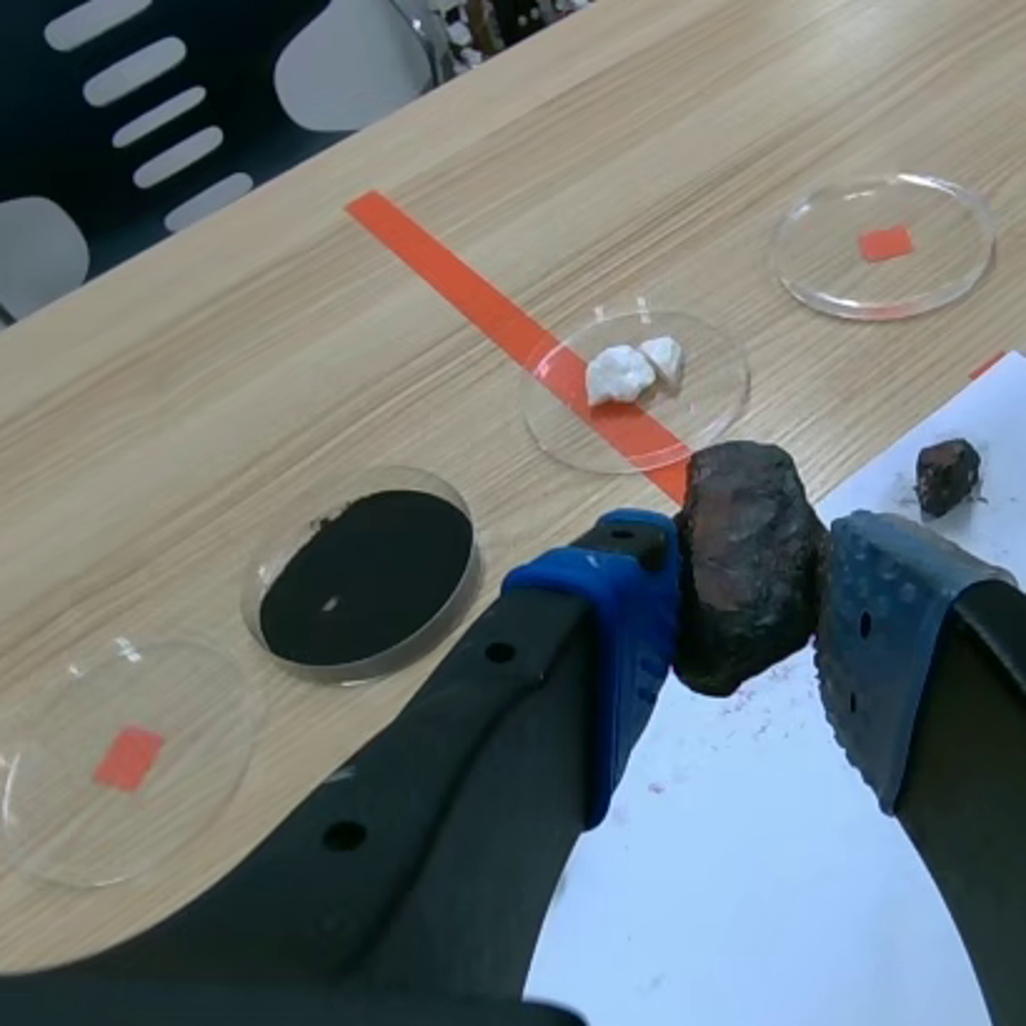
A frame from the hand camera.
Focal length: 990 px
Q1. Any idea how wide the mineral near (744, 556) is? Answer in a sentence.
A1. The mineral near (744, 556) is approximately 0.8in in width.

